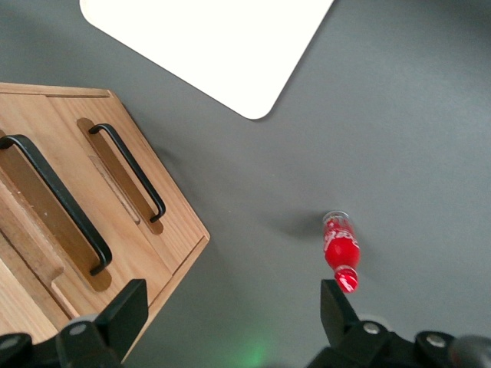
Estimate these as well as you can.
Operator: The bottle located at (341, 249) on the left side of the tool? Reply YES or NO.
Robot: NO
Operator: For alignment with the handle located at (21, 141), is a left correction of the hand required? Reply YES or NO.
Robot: YES
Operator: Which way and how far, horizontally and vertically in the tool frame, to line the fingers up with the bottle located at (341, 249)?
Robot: right 14.1 cm; down 7.4 cm
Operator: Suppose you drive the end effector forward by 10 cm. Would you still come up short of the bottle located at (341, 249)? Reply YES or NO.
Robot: YES
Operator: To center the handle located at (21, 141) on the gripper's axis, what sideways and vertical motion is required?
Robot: left 22.0 cm; up 7.8 cm
